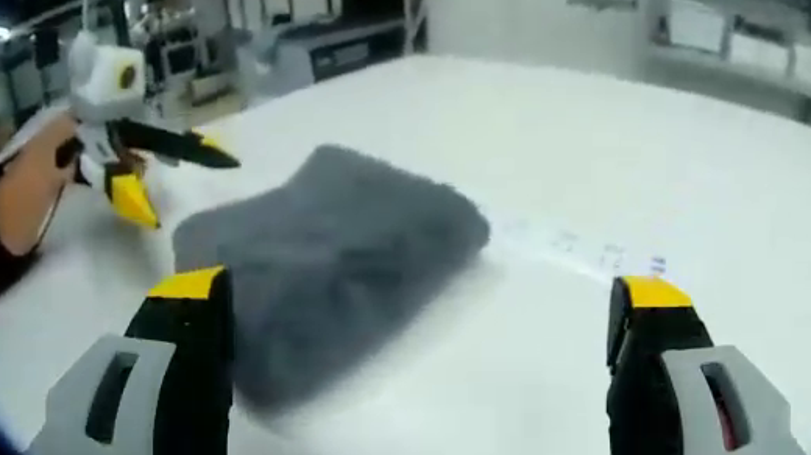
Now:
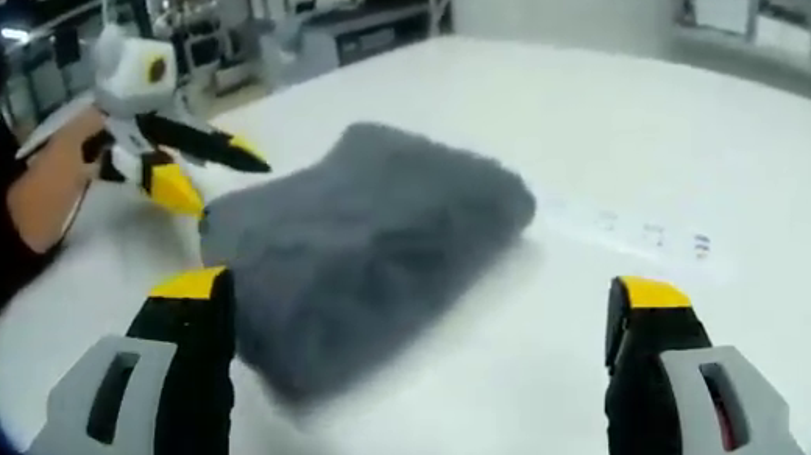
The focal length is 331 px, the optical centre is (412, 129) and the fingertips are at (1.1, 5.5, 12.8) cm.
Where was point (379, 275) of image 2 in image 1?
[342, 292]
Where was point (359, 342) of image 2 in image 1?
[323, 354]
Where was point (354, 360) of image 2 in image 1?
[319, 371]
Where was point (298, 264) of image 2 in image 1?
[266, 279]
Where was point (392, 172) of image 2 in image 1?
[355, 194]
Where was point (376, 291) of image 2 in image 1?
[339, 307]
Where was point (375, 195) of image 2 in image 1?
[339, 216]
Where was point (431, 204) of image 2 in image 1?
[391, 226]
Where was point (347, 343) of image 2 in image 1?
[312, 355]
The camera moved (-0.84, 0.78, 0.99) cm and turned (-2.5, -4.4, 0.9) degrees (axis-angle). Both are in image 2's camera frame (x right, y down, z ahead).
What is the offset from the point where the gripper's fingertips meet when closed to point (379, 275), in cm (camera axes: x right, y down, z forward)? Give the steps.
In image 1: (342, 292)
Lens distortion: too large to triangulate
Estimated depth ≈ 15.8 cm
Right of the camera ≈ -1.7 cm
Down from the camera ≈ 7.5 cm
From the fingertips = (right, down, depth) − fingertips = (-1.7, 7.5, 15.8) − (1.1, 5.5, 12.8) = (-2.8, 2.0, 3.0) cm
Between the fingers? no
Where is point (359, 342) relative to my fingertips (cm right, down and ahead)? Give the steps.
In image 1: (323, 354)
Lens distortion: too large to triangulate
Estimated depth ≈ 14.3 cm
Right of the camera ≈ -2.7 cm
Down from the camera ≈ 10.9 cm
From the fingertips = (right, down, depth) − fingertips = (-2.7, 10.9, 14.3) − (1.1, 5.5, 12.8) = (-3.8, 5.4, 1.5) cm
Between the fingers? no
